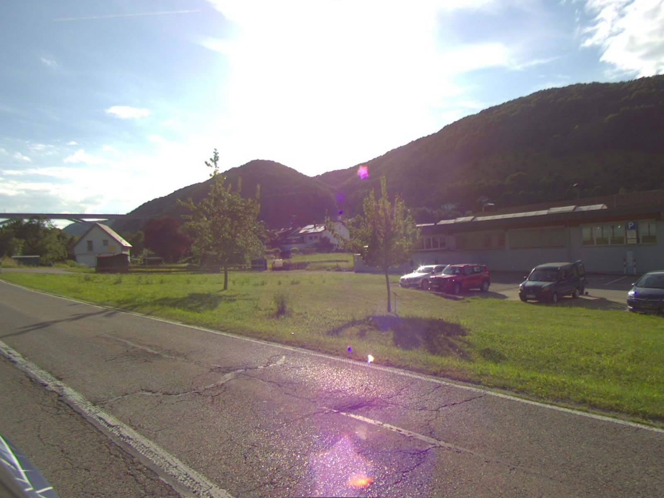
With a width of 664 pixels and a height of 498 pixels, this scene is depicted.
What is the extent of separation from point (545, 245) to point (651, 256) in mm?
7408

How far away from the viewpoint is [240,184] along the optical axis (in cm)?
2111

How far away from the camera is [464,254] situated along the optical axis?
3928cm

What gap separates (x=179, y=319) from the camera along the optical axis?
965cm

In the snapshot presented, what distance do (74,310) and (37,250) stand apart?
7000 cm

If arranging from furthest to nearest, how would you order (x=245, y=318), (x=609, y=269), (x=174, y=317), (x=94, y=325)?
(x=609, y=269), (x=245, y=318), (x=174, y=317), (x=94, y=325)

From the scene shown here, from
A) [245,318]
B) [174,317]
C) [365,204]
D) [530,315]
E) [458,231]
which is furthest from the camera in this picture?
[458,231]

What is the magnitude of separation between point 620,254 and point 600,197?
2852 centimetres

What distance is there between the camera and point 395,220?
14134mm

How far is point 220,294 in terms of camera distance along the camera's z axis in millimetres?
18924

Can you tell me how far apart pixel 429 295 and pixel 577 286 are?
7329mm

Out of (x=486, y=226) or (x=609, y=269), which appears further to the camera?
(x=486, y=226)

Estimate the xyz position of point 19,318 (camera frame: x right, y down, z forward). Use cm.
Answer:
(-746, 160, 1003)

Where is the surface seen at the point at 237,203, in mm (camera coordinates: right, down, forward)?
(-4868, -2311, 21441)

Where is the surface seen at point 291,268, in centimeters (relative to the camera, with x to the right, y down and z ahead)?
(-593, 278, 6056)

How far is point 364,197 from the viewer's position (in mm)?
14009

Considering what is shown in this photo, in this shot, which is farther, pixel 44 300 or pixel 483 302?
pixel 483 302

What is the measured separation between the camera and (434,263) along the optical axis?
4199 cm

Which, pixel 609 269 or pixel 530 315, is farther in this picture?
pixel 609 269

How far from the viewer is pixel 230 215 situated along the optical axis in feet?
69.5

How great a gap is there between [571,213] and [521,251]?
221 inches

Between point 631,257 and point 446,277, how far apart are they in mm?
15623

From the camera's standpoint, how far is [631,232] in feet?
96.1
